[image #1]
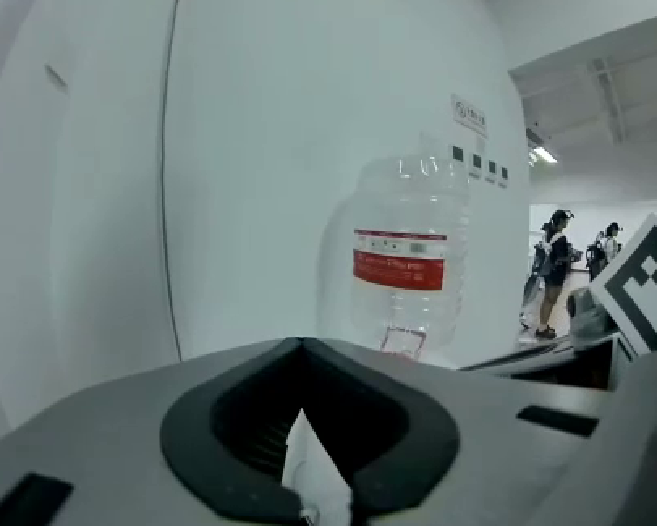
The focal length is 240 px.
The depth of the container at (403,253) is 425 millimetres.
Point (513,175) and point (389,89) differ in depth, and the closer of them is point (389,89).
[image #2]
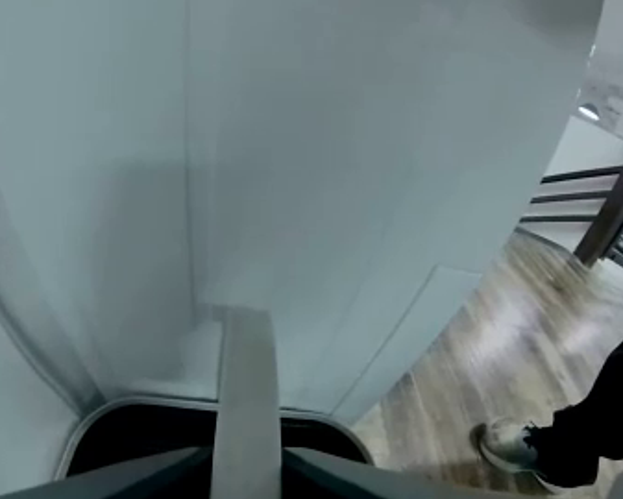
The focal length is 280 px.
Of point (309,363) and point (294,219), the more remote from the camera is point (309,363).
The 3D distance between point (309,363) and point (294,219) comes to 108 millimetres.
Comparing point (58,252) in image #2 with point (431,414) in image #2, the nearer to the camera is point (58,252) in image #2.
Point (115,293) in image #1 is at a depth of 383 millimetres.
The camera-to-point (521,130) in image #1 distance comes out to 1142 millimetres.
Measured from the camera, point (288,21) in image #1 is 456 millimetres away.
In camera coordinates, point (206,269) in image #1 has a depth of 469 millimetres.
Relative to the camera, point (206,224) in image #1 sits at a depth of 456 millimetres.
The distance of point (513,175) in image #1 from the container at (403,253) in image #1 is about 1144 millimetres.
